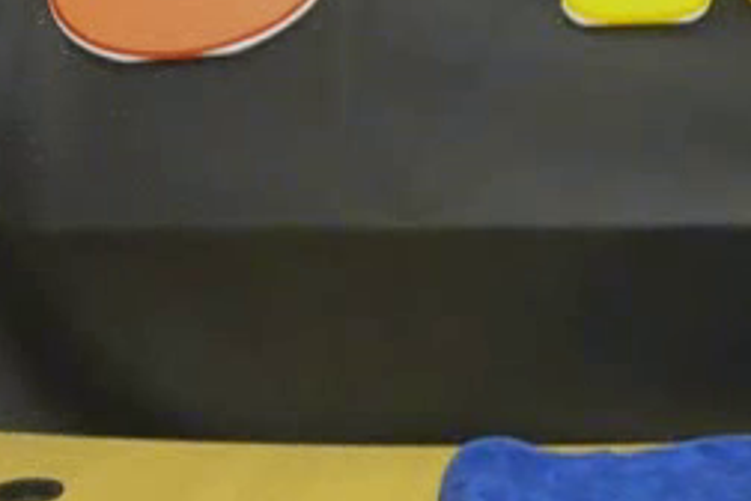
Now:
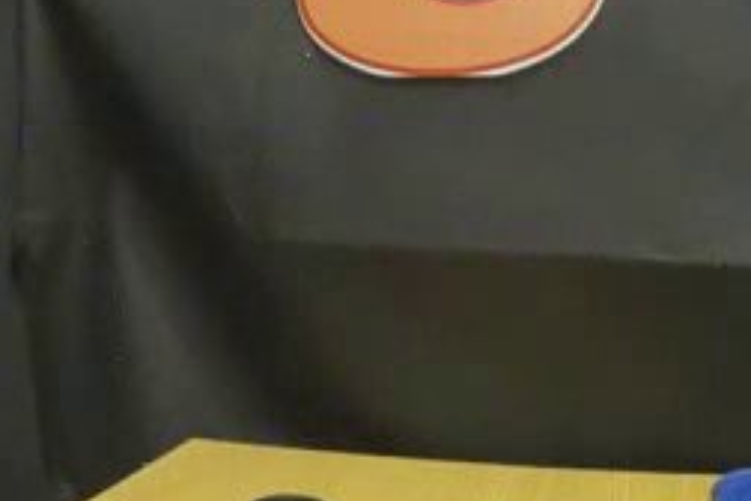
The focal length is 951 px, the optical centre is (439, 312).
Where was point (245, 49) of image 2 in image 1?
[2, 43]
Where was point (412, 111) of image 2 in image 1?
[153, 93]
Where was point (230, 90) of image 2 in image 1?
out of view
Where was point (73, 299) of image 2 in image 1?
out of view
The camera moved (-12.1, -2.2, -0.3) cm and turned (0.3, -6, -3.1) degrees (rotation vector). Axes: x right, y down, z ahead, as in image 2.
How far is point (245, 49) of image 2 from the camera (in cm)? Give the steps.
Match in image 1: (2, 43)
Lens distortion: too large to triangulate
Depth by eye ≈ 79.2 cm
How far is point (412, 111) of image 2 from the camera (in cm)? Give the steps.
Match in image 1: (153, 93)
Lens distortion: too large to triangulate
Depth by eye ≈ 75.9 cm
